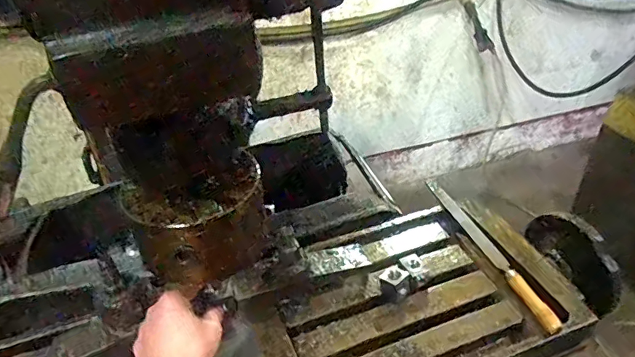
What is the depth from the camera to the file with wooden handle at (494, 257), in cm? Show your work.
Opposite edges: (432, 180), (558, 332)
Physical size across the line of sight ≈ 25.8 cm
Apparent size = √((558 − 432)² + (332 − 180)²) = 197 px
Focal length ≈ 480 px
Depth = focal length × physical size ÷ apparent size = 480 × 25.8 ÷ 197 = 62.9 cm
